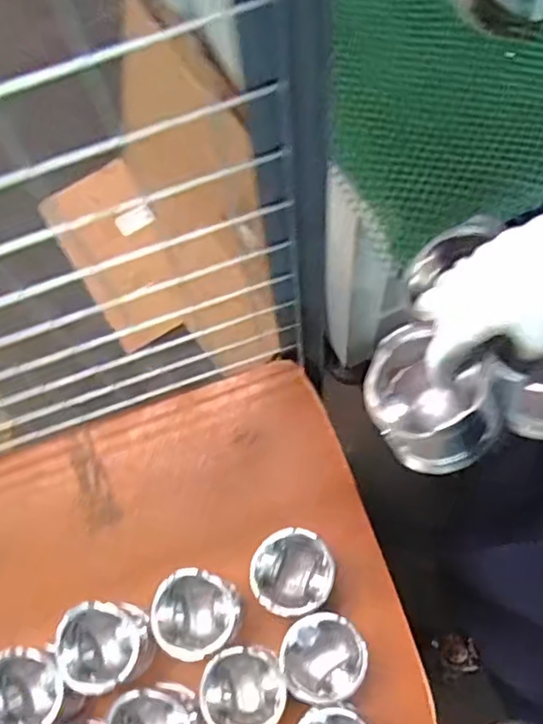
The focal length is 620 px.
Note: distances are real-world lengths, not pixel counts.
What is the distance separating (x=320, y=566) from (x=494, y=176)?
1.473ft

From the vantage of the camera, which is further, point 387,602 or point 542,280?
point 387,602

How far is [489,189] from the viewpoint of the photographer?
65.4 centimetres

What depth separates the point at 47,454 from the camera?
31.47 inches

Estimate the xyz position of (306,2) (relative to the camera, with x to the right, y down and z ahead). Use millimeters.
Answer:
(20, -181, 363)

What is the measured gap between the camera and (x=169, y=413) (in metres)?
0.803

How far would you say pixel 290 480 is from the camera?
2.477 feet

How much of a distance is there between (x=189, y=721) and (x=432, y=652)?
0.686 metres

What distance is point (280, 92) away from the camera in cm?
43.0

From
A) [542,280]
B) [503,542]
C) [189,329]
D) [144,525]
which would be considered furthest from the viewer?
[144,525]

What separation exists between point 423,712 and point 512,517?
0.842ft

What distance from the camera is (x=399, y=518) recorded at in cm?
108.1

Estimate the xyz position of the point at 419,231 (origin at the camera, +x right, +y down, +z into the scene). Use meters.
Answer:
(0.152, -0.125, 0.657)

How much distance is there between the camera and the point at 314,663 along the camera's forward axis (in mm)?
645

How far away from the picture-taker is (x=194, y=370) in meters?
0.769

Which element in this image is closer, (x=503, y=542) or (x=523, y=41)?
(x=503, y=542)

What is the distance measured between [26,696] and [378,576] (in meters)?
0.428

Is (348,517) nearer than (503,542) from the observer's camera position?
No

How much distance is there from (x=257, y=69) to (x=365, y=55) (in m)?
0.338

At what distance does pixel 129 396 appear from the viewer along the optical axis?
76.4 cm

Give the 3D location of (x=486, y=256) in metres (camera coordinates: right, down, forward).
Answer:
(0.153, -0.070, 0.452)

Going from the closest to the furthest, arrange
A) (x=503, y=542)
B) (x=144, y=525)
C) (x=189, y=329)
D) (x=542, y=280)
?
(x=542, y=280), (x=503, y=542), (x=189, y=329), (x=144, y=525)

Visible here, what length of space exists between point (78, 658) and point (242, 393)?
37.4 centimetres
